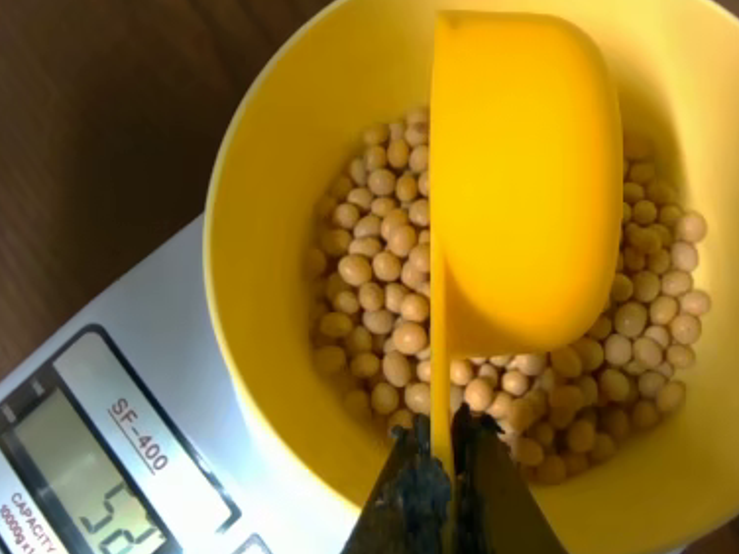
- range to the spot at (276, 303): 13.4 cm
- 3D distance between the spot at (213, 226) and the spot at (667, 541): 9.4 cm
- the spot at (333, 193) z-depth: 15.5 cm
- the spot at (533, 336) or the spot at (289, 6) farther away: the spot at (289, 6)
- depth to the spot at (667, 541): 9.8 cm
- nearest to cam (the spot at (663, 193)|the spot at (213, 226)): the spot at (213, 226)
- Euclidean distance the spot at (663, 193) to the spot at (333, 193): 8.0 cm
